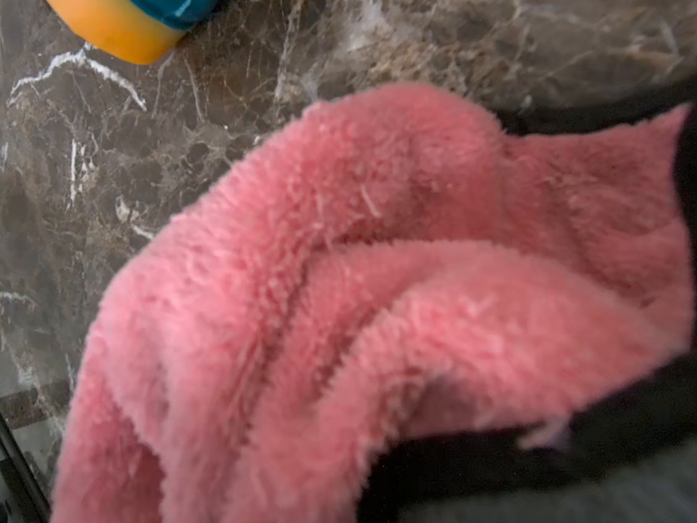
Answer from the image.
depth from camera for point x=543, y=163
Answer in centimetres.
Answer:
roughly 9 centimetres
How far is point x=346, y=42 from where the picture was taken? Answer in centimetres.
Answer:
roughly 13 centimetres
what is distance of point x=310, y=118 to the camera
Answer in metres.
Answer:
roughly 0.07 metres
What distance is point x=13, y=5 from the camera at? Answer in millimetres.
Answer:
roughly 296 millimetres
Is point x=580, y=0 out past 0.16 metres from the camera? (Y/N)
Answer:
N
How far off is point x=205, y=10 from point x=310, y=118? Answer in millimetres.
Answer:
roughly 106 millimetres
